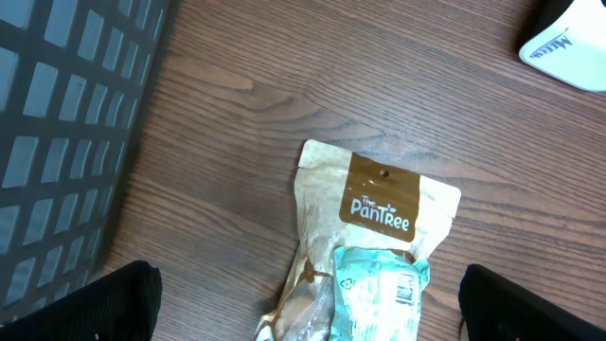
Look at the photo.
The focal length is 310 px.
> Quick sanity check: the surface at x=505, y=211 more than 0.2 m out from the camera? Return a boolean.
true
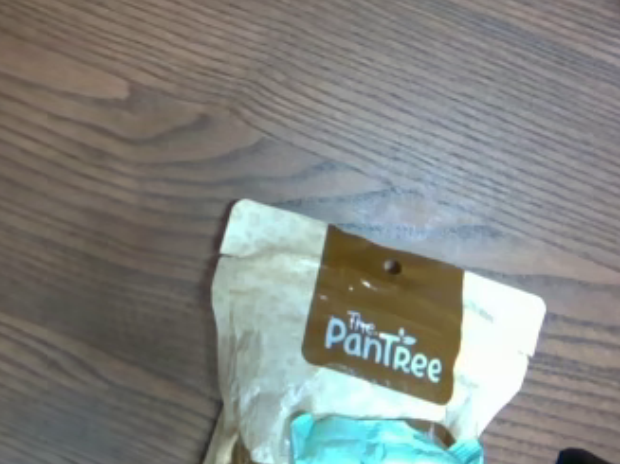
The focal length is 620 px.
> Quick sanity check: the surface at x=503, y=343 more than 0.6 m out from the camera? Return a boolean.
false
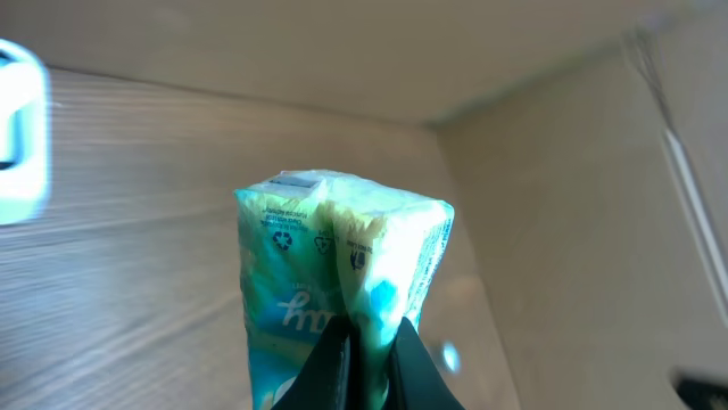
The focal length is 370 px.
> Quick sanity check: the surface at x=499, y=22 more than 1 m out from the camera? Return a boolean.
false
